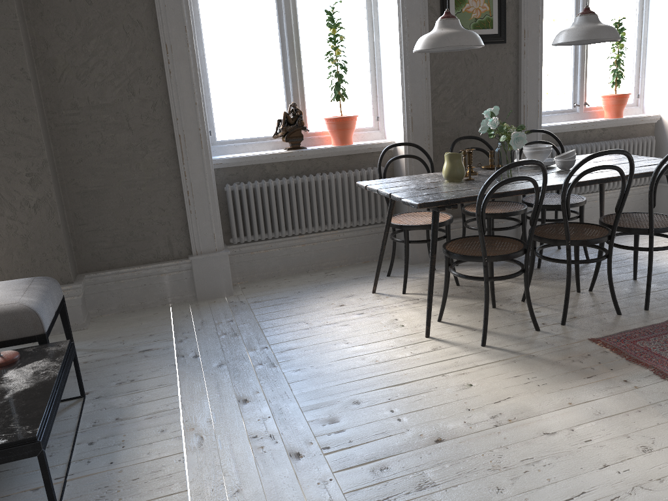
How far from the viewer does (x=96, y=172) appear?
352 centimetres

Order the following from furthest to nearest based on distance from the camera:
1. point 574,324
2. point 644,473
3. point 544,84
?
point 544,84
point 574,324
point 644,473

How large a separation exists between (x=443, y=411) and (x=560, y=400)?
477 millimetres

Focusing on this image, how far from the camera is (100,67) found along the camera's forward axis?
3400 millimetres

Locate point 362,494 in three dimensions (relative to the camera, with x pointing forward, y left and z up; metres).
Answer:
(1.88, -0.01, -0.80)

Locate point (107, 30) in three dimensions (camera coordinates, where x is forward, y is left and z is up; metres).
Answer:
(3.37, 1.47, 1.28)

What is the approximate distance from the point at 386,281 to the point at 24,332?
2192 mm

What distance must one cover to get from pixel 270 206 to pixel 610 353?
8.02 ft

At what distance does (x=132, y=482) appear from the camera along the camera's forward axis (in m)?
2.03

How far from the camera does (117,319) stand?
3612 millimetres

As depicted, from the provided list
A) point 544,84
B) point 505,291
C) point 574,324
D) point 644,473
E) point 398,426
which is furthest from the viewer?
point 544,84

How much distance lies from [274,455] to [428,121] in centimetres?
274

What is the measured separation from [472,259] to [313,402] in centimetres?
104

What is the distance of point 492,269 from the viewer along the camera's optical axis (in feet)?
10.7

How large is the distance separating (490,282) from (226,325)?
1551 mm

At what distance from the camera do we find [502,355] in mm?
2773

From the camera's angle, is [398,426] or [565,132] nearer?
[398,426]

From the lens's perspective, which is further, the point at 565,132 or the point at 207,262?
the point at 565,132

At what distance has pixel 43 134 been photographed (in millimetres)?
3224

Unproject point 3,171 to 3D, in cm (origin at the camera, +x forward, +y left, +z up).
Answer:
(318, 196, 44)

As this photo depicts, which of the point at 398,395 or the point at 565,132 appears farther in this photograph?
the point at 565,132

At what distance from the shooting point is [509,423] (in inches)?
87.3

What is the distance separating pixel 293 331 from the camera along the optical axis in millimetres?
3237
